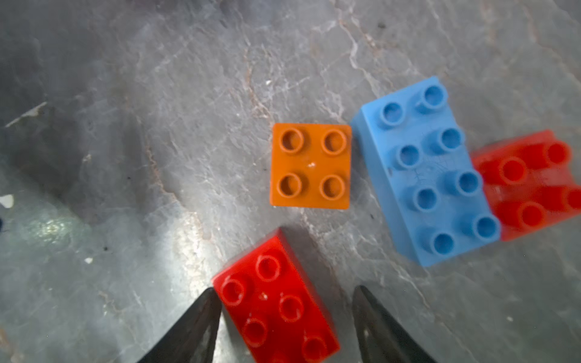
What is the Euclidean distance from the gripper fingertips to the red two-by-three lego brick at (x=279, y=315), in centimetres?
Distance is 1.4 cm.
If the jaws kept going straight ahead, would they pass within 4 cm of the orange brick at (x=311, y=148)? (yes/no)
No
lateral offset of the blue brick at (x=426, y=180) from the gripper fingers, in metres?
Estimate: 0.054 m right.
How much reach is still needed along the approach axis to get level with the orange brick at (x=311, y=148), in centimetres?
Still 1.6 cm.
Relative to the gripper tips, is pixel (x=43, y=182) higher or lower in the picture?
Pixel (x=43, y=182) is higher in the picture.
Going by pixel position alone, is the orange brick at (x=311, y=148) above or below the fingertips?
The orange brick at (x=311, y=148) appears above the fingertips in the photo.
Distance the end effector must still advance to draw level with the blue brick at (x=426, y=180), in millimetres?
Something like 8 mm.
